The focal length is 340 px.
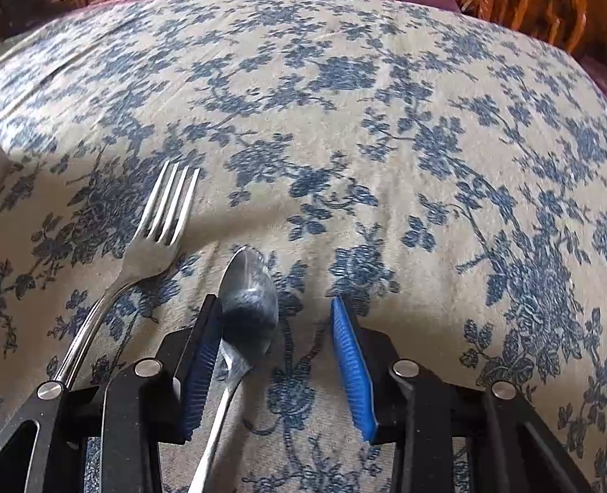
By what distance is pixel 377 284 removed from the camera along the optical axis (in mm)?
140

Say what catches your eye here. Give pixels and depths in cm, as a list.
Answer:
- spoon [248,299]: 11.8 cm
- tabletop [387,128]: 20.0 cm

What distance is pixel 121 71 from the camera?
0.855 ft

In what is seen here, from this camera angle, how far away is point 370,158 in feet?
0.601

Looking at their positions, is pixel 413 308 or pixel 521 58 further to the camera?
pixel 521 58

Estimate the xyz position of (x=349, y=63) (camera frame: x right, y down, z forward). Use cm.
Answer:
(4.2, -15.3, 25.2)

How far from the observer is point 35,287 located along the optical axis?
133 mm

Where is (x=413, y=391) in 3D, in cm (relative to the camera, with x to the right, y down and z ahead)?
(2.7, 3.5, 7.3)

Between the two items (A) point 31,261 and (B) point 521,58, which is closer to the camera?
(A) point 31,261

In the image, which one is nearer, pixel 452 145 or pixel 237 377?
pixel 237 377

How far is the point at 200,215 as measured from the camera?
0.160 m

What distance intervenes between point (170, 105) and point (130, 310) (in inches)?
6.29

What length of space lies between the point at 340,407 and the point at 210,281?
7.4 centimetres

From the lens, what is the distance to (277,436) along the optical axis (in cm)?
10.6

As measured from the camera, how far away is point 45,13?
1008mm

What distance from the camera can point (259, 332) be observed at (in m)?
0.118

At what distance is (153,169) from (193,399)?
147mm

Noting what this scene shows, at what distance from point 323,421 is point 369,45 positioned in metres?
0.312
